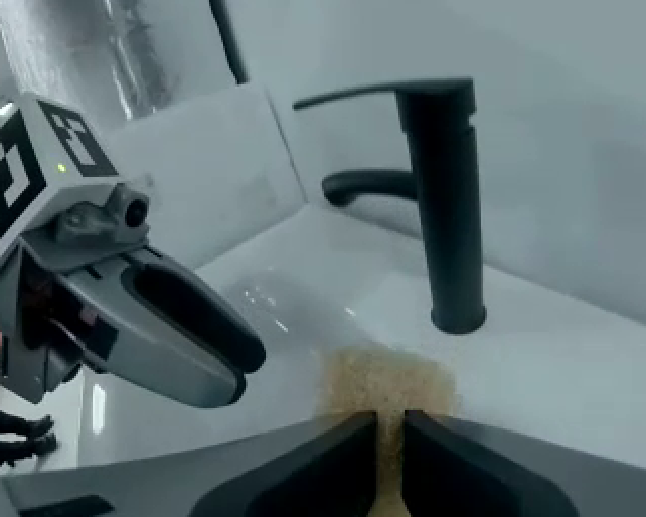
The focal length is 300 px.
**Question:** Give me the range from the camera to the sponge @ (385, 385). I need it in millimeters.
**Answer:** 118 mm

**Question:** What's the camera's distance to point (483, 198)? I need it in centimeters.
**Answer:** 23.4 cm

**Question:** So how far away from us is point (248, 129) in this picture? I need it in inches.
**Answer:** 19.3 in

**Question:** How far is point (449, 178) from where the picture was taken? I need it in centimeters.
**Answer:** 15.5 cm

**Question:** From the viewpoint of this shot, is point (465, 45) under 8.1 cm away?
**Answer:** no

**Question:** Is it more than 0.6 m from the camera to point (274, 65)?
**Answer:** no

